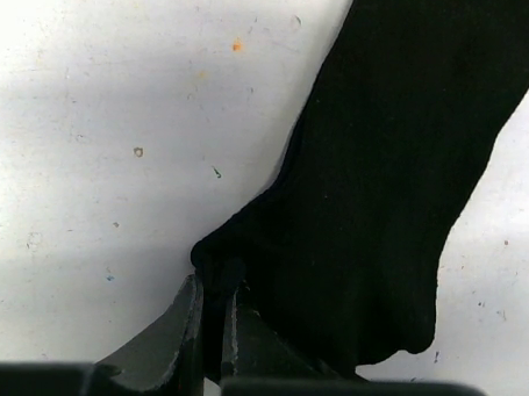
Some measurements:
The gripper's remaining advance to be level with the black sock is 3.0 inches.
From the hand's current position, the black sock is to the right.
